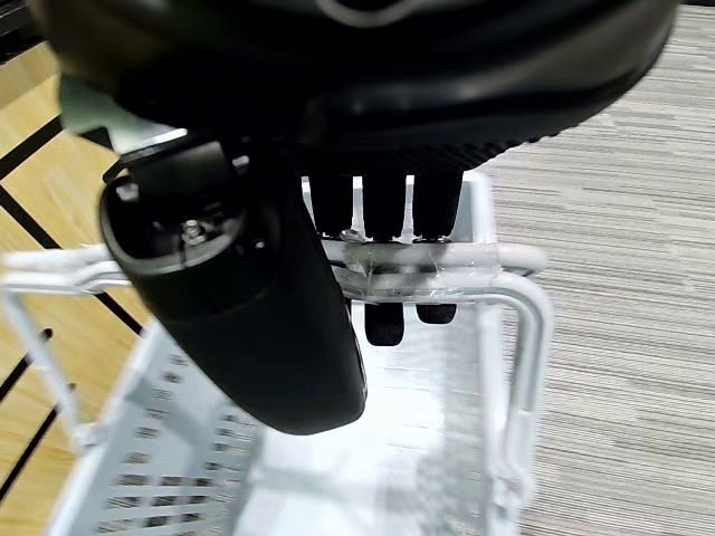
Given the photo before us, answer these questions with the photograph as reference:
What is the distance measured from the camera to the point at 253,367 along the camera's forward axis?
2.74 inches

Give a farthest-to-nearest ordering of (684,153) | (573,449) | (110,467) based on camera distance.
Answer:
(684,153) → (573,449) → (110,467)

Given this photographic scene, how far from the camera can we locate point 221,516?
31.8 centimetres

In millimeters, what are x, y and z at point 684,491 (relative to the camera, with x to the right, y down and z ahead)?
(536, 347, 537)

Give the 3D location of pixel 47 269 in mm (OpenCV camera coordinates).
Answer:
(-96, -3, 104)

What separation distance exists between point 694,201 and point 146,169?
1351 mm

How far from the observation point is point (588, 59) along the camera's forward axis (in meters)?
0.049

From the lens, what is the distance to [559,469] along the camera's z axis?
0.573m

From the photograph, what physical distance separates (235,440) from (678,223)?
3.870ft

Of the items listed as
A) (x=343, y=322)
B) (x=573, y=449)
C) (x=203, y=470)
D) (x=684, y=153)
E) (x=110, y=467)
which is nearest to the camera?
(x=343, y=322)

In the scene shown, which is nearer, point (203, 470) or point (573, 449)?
point (203, 470)

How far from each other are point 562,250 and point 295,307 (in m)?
0.985

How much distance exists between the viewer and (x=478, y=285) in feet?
0.286

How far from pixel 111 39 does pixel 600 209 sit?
46.66 inches

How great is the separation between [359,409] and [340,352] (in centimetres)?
2.5

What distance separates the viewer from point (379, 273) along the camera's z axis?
0.089 m

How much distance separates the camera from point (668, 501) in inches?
20.93

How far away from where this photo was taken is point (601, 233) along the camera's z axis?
0.904 meters

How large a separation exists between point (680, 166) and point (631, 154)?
0.456ft

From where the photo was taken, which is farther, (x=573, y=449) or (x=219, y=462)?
(x=573, y=449)

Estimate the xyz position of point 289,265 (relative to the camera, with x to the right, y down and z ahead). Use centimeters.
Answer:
(-1.2, -0.3, 6.0)

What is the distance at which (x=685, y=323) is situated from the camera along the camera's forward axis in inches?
28.37

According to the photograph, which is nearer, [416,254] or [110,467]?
[416,254]
